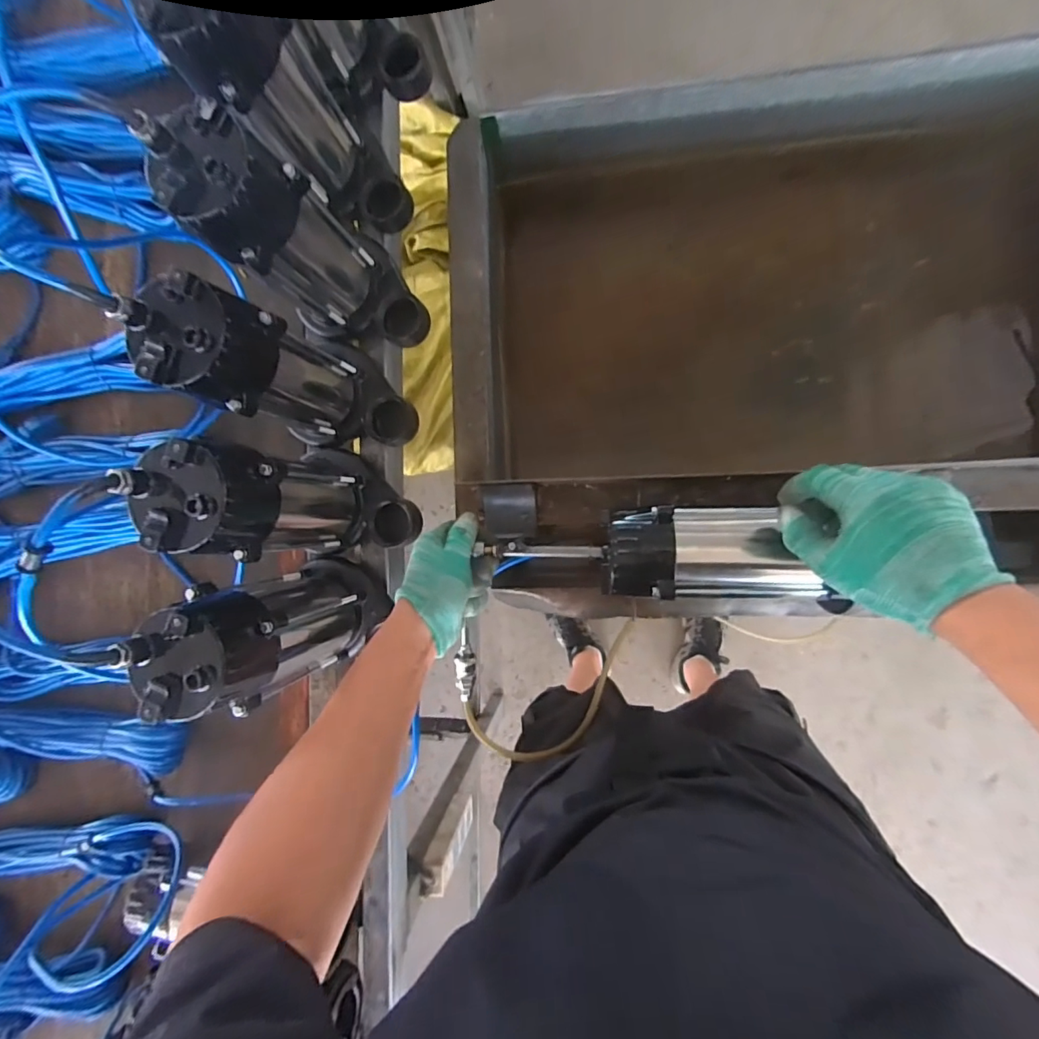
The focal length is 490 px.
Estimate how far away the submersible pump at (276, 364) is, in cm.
46.6
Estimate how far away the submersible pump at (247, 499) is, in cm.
46.9
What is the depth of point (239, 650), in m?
0.420
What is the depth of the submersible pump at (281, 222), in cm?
46.3
